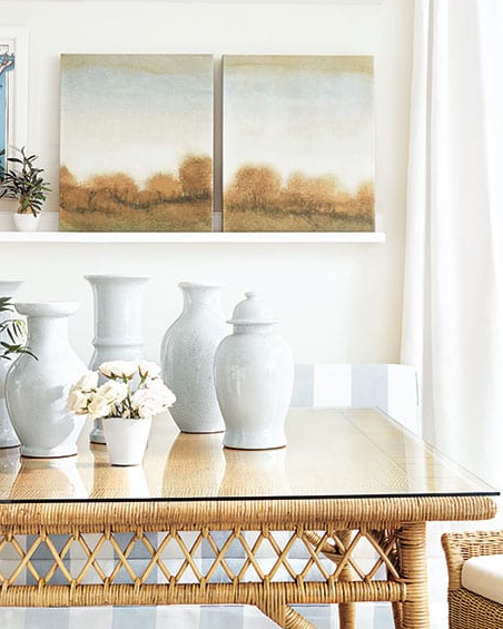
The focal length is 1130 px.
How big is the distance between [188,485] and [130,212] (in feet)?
6.51

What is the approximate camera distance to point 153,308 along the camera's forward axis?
3.60 meters

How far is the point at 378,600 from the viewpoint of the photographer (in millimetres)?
1651

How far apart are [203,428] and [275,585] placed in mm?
571

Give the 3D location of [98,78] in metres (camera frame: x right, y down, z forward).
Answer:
(-0.47, -0.73, 3.60)

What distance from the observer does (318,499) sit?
1.61 m

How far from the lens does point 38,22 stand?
143 inches

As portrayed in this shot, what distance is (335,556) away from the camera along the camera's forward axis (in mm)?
1887

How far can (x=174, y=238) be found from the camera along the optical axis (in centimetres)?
354

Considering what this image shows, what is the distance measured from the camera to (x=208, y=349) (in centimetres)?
218

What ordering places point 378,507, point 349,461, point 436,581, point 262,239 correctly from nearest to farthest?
point 378,507 < point 349,461 < point 436,581 < point 262,239

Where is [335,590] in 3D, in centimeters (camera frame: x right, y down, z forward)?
(13, 42, 168)

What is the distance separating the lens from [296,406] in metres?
3.00

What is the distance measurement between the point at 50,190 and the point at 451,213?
126cm

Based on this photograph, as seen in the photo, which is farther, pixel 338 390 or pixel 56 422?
pixel 338 390

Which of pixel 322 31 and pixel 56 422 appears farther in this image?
pixel 322 31

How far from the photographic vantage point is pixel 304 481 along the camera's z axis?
67.7 inches

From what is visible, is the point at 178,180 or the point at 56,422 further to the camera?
the point at 178,180

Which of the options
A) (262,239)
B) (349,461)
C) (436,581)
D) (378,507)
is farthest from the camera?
(262,239)

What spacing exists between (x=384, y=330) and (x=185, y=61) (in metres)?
1.04

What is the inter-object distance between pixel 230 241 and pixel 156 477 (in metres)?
1.89

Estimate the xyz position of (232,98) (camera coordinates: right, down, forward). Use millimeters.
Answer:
(-60, -666, 3591)

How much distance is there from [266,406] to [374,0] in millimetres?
2050
